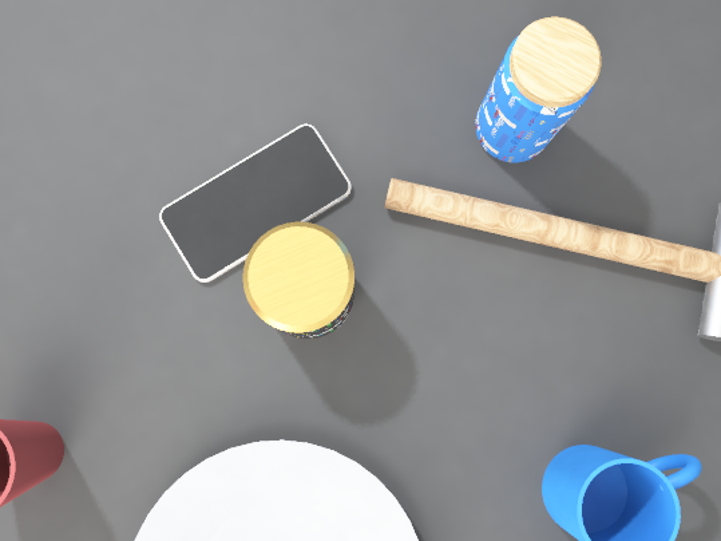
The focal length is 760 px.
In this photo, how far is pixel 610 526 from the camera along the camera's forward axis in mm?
581

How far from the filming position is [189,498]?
1.871 feet

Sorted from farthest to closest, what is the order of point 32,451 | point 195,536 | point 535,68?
point 195,536 → point 32,451 → point 535,68

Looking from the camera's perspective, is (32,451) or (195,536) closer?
(32,451)

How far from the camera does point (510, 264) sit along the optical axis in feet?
2.01

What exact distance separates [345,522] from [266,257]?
221mm

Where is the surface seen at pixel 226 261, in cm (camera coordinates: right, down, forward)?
(-10.6, -0.7, 60.2)

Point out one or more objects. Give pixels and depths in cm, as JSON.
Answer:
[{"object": "mug", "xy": [617, 501], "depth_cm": 58.5}, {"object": "jar", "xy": [538, 89], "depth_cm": 48.2}, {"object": "phone", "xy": [254, 201], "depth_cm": 60.9}]

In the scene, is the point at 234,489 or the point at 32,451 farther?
the point at 234,489

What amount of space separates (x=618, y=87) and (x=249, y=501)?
45.0 cm

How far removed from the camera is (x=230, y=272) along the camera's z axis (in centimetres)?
60.9

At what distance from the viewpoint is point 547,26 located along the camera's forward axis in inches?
19.18

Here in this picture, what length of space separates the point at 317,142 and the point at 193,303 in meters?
0.16

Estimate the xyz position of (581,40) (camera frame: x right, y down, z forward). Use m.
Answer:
(0.143, -0.149, 0.486)

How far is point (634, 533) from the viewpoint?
0.54 m

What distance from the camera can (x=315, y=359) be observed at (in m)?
0.60

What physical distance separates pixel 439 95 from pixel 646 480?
0.34 m

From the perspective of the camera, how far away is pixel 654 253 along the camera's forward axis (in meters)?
0.59
